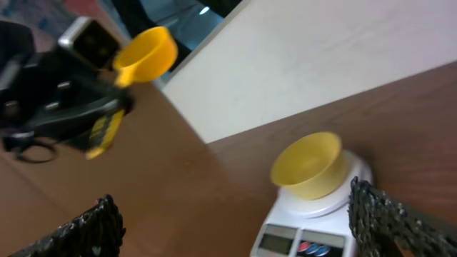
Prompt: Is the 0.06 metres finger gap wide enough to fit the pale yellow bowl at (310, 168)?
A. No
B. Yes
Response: A. No

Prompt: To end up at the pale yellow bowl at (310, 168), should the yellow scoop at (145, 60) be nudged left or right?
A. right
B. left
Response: A. right

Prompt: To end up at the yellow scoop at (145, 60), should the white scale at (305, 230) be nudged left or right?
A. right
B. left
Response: B. left

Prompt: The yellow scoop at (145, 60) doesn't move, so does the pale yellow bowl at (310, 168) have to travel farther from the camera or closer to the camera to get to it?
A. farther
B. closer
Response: B. closer

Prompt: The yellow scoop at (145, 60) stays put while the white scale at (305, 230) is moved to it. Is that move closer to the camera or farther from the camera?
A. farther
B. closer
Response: B. closer

